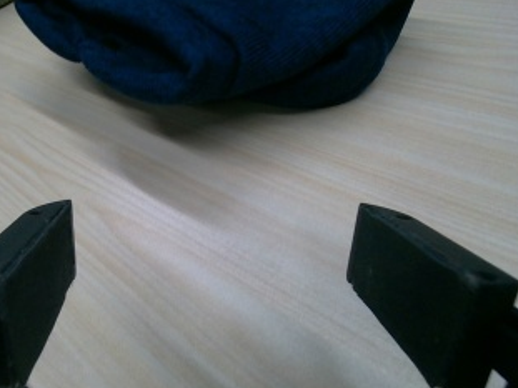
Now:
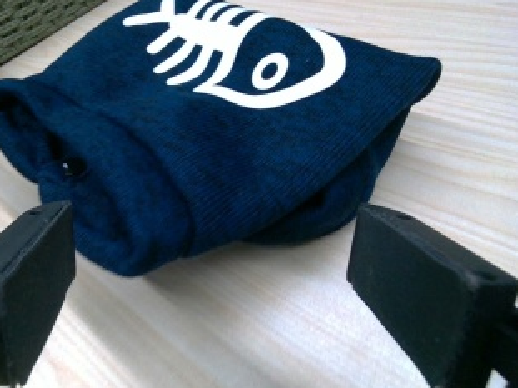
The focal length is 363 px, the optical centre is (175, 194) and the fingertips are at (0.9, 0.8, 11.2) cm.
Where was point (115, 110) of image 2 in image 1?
out of view
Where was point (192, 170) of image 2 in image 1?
[234, 16]
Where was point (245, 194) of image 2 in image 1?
[281, 38]
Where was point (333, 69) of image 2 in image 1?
out of view
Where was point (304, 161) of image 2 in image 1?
[331, 14]
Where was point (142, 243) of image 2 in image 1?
[198, 61]
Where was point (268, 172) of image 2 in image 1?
[299, 25]
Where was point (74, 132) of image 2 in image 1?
[115, 1]
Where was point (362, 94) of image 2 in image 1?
out of view
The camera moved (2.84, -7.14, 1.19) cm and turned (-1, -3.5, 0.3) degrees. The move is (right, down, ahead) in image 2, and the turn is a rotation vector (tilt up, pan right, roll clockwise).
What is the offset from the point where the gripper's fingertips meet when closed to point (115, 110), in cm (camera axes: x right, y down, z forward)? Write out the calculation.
Same point in image 1: out of view, so can't triangulate
Depth: about 18.5 cm
Right of the camera = (x - centre x) * depth / focal length = (115 - 175) * 18.5 / 363 = -3.1 cm
Down from the camera = (y - centre y) * depth / focal length = (110 - 194) * 18.5 / 363 = -4.3 cm
Offset = (right, down, depth) - fingertips = (-3.1, -4.3, 18.5) - (0.9, 0.8, 11.2) = (-4.0, -5.1, 7.3) cm
Between the fingers? no
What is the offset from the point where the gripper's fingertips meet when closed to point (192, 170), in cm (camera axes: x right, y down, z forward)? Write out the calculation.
Same point in image 1: (234, 16)
Lens distortion: small
With the camera's turn undone = (234, 16) rotated by (1, 3.5, -0.3) degrees = (257, 6)
Shift in y = 6 - 170 = -164 px
Pixels from centre = 6 - 194 = -188 px
Depth = (focal length * move down - pixels from centre * move ahead) / shift = (363 * (-7.14) - (-188) * 1.19) / (-164) = (-2591.82 - (-223.72)) / (-164) = -2368.1 / (-164) = 14.4 cm
Right of the camera = (x - centre x) * depth / focal length = (192 - 175) * 14.4 / 363 = 0.7 cm
Down from the camera = (y - centre y) * depth / focal length = (170 - 194) * 14.4 / 363 = -1.0 cm
Offset = (right, down, depth) - fingertips = (0.7, -1.0, 14.4) - (0.9, 0.8, 11.2) = (-0.2, -1.8, 3.2) cm
Between the fingers? no
